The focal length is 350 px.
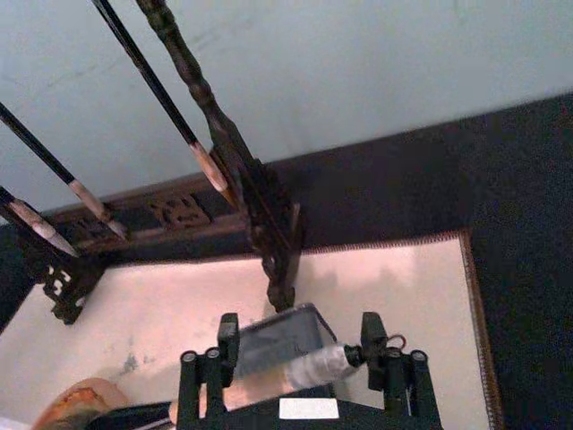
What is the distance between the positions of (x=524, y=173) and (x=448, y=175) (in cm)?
5.6

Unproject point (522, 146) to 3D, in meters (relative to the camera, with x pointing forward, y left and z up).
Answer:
(0.294, -0.201, 0.058)

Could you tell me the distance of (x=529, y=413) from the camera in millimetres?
175

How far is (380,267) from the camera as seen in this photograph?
10.45 inches

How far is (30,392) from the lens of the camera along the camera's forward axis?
32.6cm

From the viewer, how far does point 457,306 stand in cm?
22.2

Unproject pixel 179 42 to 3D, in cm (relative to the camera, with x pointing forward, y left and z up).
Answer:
(18.9, 5.7, 9.3)

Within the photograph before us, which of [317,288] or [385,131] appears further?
[385,131]

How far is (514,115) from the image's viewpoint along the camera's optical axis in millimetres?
324

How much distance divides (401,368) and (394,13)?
0.292m

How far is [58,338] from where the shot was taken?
0.366 m

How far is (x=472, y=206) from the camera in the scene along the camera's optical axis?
274mm

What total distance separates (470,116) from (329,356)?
30.2 centimetres

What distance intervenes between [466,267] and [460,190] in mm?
82

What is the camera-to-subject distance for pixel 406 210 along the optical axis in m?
0.300

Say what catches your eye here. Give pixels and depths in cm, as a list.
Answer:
- handle [308,365]: 16.2 cm

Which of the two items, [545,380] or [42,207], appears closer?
[545,380]
